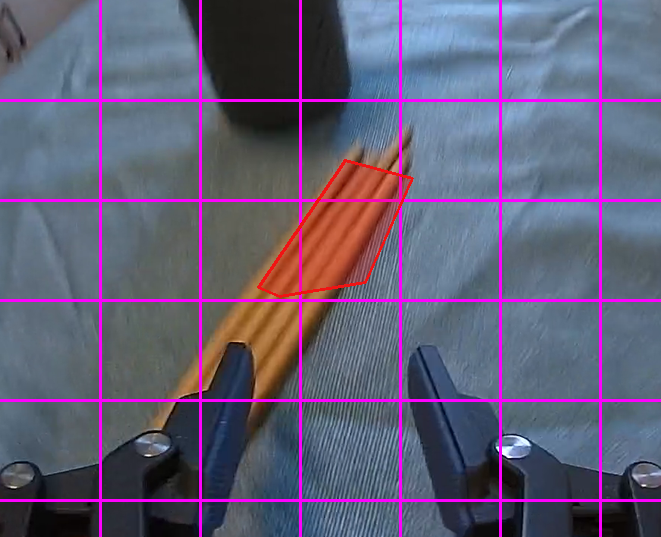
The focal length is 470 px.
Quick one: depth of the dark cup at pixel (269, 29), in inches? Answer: Approximately 7 inches.
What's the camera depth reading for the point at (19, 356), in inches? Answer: Approximately 7 inches.
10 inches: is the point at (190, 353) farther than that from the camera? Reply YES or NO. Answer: NO.
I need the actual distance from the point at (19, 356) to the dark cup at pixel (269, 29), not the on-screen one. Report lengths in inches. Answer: Approximately 7 inches.
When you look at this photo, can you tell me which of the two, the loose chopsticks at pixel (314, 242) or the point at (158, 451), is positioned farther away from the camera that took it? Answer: The loose chopsticks at pixel (314, 242).
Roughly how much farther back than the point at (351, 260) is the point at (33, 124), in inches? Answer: Approximately 4 inches.
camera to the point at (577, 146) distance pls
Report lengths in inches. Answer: Approximately 8 inches.
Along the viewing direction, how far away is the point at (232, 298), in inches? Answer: Approximately 7 inches.
